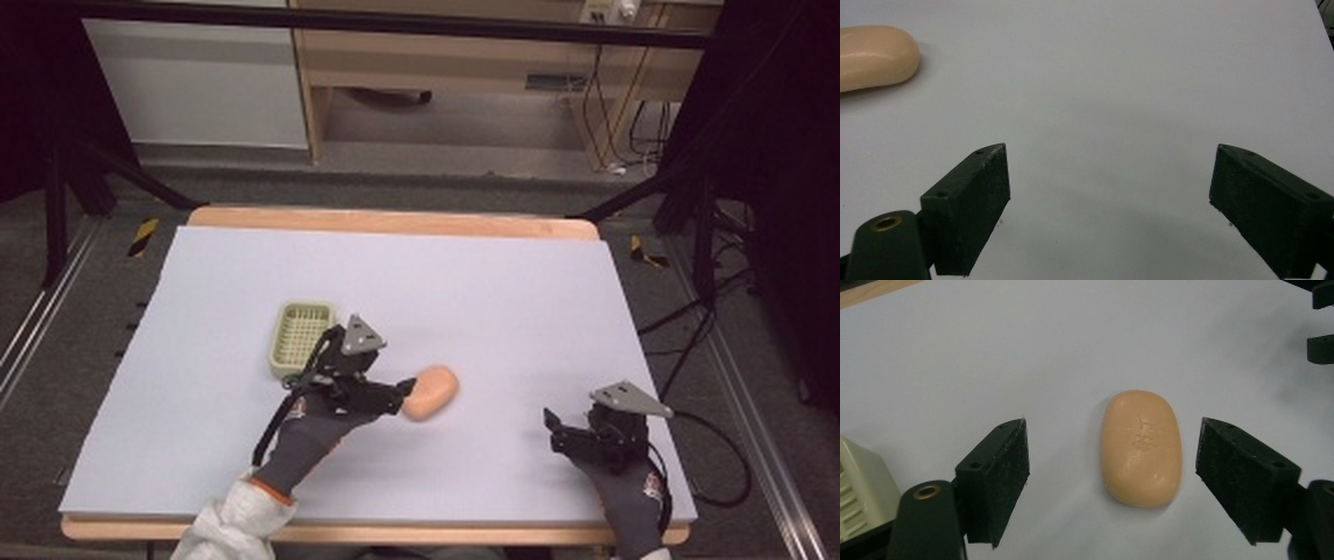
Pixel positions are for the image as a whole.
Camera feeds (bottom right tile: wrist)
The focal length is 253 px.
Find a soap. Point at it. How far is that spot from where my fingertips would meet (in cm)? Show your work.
Where the fingertips would meet: pixel (1109, 434), depth ≈ 11.2 cm
Soap: pixel (1140, 446), depth ≈ 16.9 cm
Forward = object depth - fingertip depth = 16.9 - 11.2 = 5.7 cm
Right of the fingertips ≈ 2.6 cm
Down from the fingertips ≈ 1.1 cm
Straight-line distance = √(forward² + right² + down²) = √(5.7² + 2.6² + 1.1²) = 6.4 cm
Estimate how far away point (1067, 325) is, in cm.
27.2
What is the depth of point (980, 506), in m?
0.067
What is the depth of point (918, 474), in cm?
17.8
